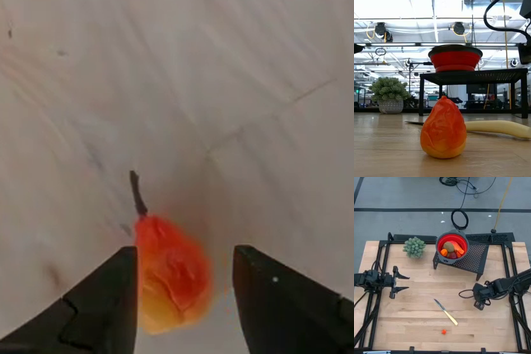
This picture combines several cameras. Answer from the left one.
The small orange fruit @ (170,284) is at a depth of 115 mm.
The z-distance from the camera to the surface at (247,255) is 98 mm.
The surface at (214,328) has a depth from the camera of 142 mm.
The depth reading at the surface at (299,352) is 70 mm.
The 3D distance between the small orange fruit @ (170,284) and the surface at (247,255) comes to 28 mm.
